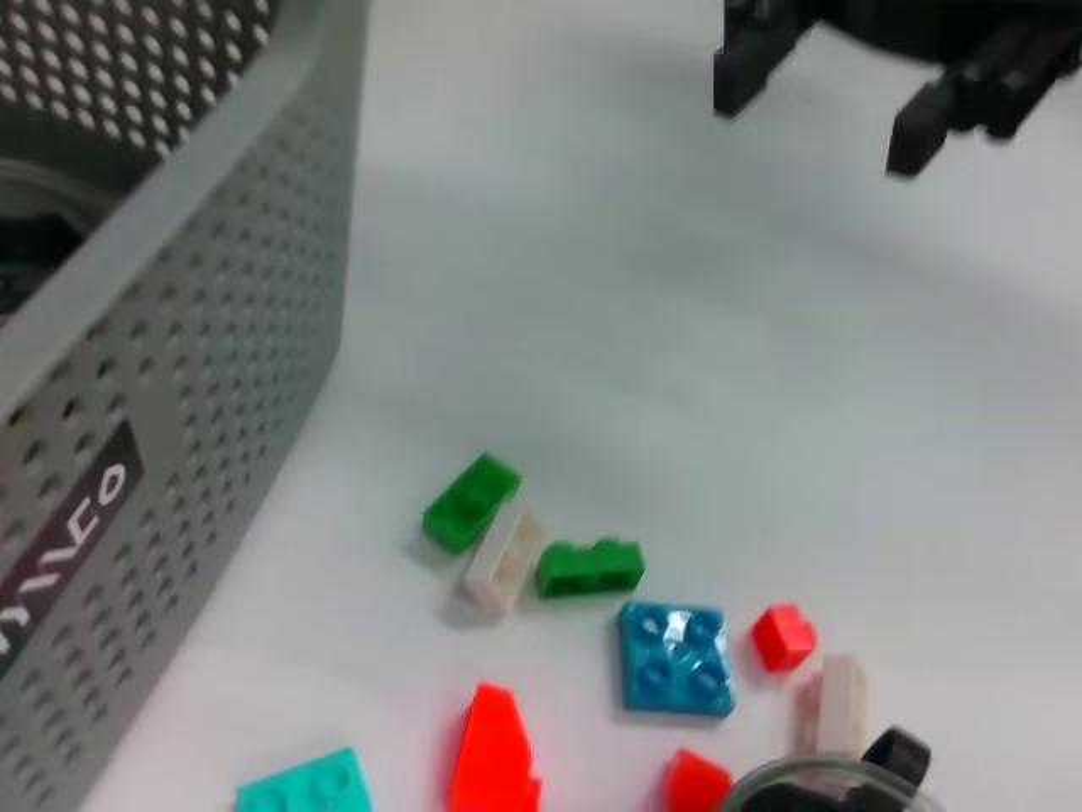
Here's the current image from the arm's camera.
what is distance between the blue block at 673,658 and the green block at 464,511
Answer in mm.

79 millimetres.

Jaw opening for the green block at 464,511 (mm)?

18 millimetres.

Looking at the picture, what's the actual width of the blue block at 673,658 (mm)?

31 millimetres.

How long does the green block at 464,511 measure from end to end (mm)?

34 millimetres.

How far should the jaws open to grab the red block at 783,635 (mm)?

18 millimetres.

